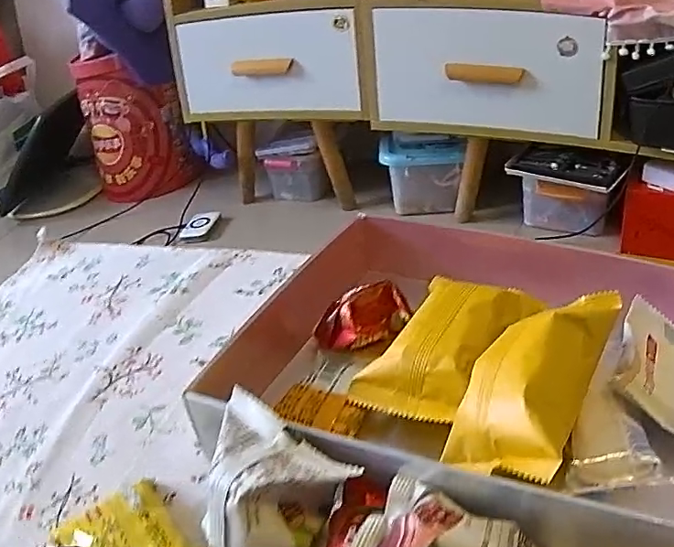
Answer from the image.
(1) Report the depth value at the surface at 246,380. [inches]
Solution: 14.5 inches.
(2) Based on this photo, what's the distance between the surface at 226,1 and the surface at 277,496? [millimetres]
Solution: 1091 millimetres.
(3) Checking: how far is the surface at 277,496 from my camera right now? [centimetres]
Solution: 26.6 centimetres.
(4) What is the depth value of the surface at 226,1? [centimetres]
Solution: 116.5 centimetres.
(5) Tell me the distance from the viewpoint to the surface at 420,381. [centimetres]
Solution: 32.9 centimetres.
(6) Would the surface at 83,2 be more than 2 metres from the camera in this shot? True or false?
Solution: False.
